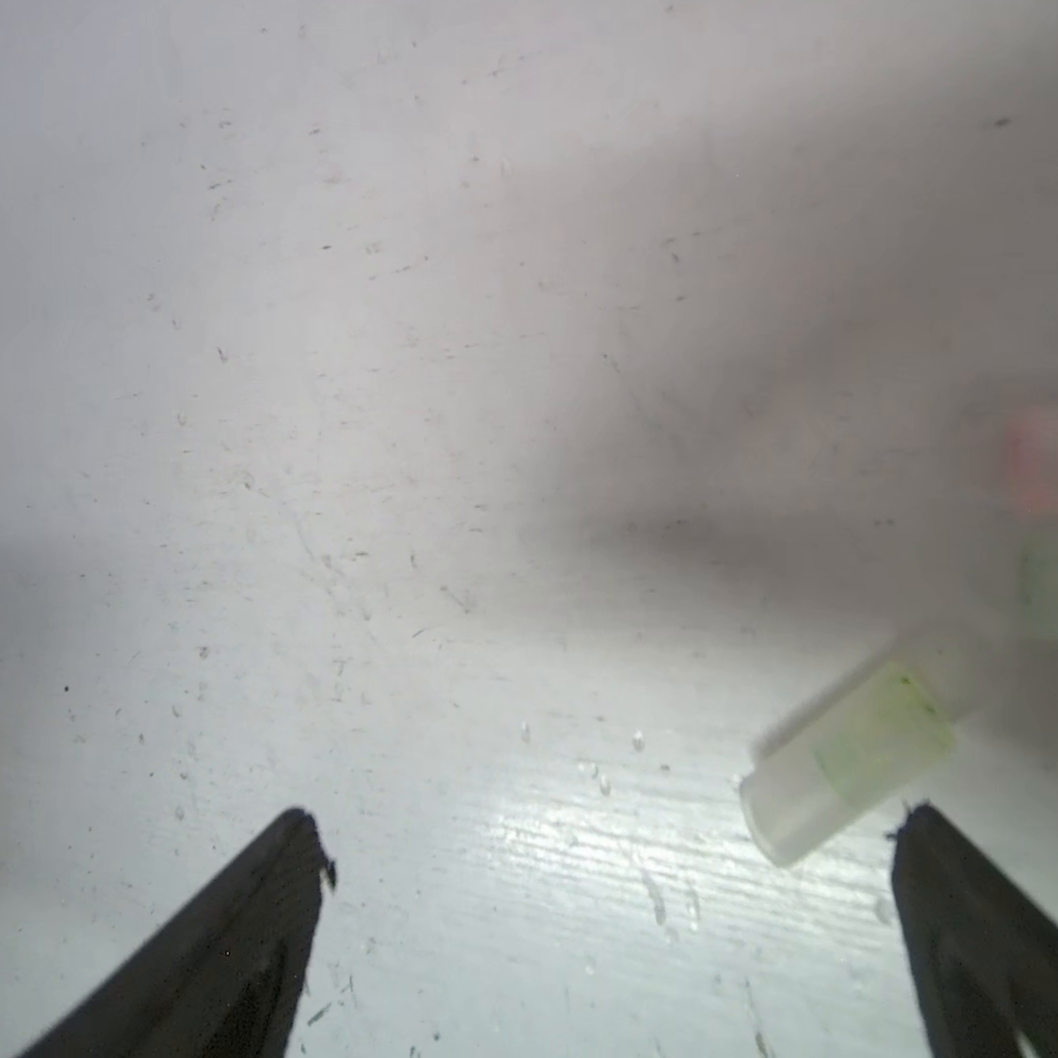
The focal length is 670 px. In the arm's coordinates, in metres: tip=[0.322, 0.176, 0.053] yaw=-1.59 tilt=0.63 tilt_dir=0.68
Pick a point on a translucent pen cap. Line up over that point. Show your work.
Translucent pen cap: at (847, 760)
Going straight down, the gripper lands at: (691, 732)
Offset right in the image ≈ 0.029 m
Offset up in the image ≈ 0.000 m
Image right, in the arm's axes = (cos(yaw), sin(yaw)) = (cos(-1.59), sin(-1.59)) = (-0.019, -1.000)
Image up, in the arm's axes = (-sin(yaw), cos(yaw)) = (1.000, -0.019)
Move = offset right × image right + offset up × image up = 0.029 × (-0.019, -1.000) + 0.000 × (1.000, -0.019) = (-0.001, -0.029) m
New position = tip + move = (0.322, 0.176) + (-0.001, -0.029) = (0.321, 0.147) m
Distance to move = √((-0.001)² + (-0.029)²) = 0.029 m
Lined up already (within 0.02 m)? 0.029 ≥ 0.02, so no
